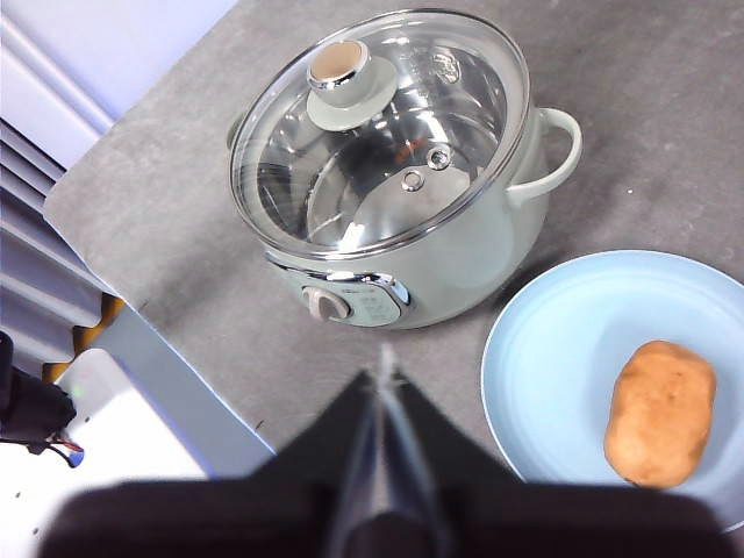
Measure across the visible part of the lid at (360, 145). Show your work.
True size ~ 22.8 cm
Edge pixels: (249, 222), (513, 41)
Size in the image = sqrt((513 - 249)**2 + (222 - 41)**2) = 320 px
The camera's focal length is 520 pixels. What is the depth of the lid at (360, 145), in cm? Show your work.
Depth = focal length * true size / size in the image = 520 * 22.8 / 320 = 37.0 cm
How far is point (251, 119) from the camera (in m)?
0.440
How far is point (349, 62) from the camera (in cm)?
34.3
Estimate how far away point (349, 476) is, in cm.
8.3
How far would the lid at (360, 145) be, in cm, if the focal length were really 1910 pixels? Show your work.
Depth = focal length * true size / size in the image = 1910 * 22.8 / 320 = 136.1 cm
